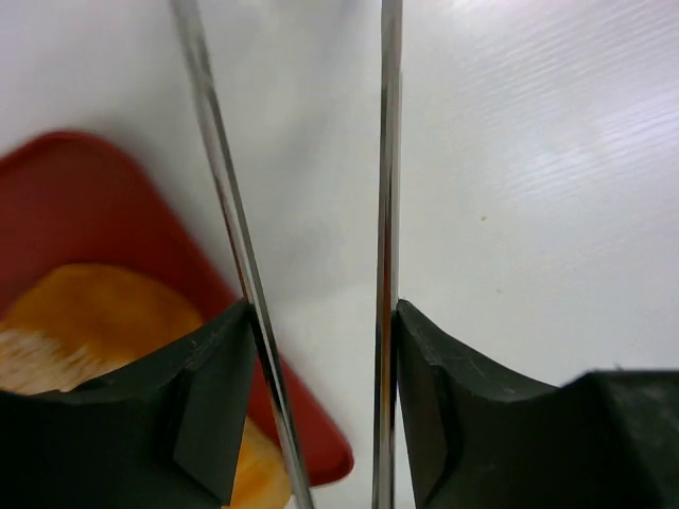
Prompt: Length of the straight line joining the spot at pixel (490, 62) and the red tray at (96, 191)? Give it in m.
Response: 0.206

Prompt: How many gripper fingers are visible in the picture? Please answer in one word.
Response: Two

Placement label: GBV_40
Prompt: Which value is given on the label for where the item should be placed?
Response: The value given on the placement label is GBV_40.

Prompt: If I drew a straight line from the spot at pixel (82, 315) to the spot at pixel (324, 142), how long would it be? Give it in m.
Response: 0.149

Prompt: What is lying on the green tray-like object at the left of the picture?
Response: The tray-like object is red rather than green, and a shiny yellow-orange item is lying on it.

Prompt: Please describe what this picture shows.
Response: The picture shows a close view of a gripper with two thin, shiny fingers on dark mounts above a pale surface, with a blurry red object with rounded corners holding something yellow-orange at the lower left.

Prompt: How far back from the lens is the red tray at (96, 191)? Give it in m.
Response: 0.219

